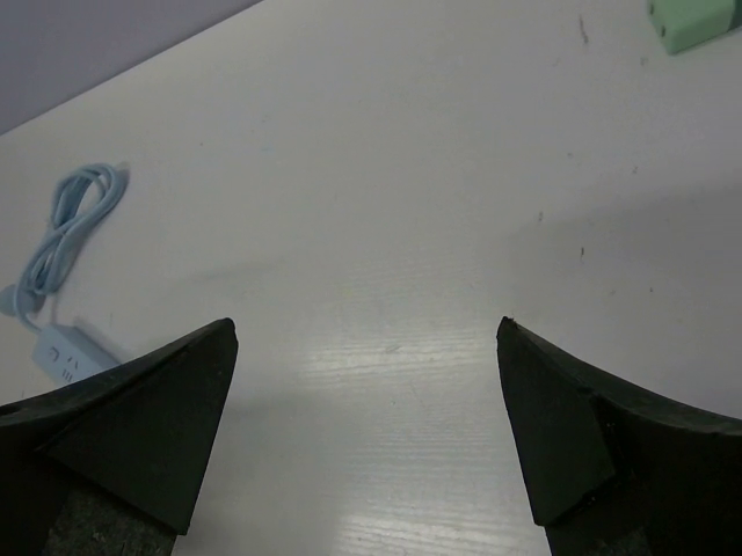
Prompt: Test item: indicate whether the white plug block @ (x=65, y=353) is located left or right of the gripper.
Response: left

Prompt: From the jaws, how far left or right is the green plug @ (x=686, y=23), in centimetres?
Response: right by 18.3 centimetres

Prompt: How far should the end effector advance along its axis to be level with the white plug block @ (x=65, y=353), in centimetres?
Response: roughly 14.8 centimetres

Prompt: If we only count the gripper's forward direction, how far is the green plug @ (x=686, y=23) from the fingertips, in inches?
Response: roughly 7.9 inches

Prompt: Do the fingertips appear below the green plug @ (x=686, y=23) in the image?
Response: yes

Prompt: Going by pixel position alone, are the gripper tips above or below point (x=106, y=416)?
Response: above

